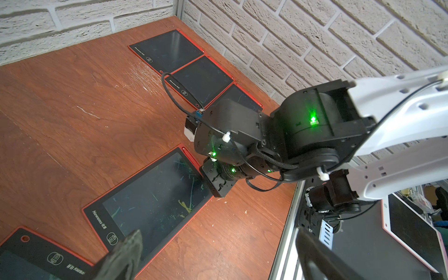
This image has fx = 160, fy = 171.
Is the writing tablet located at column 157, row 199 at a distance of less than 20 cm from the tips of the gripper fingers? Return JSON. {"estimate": false}
